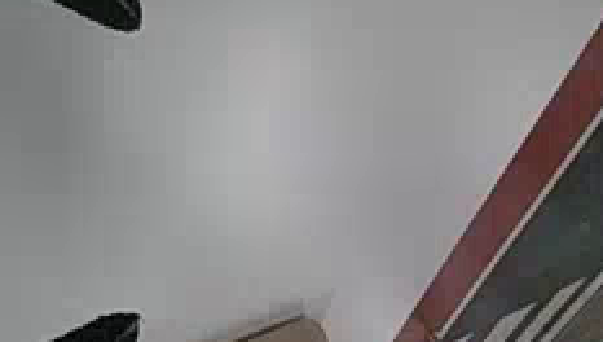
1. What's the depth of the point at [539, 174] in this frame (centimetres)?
281.1 cm
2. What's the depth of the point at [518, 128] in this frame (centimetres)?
49.3 cm
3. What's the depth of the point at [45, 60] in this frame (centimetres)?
23.3 cm
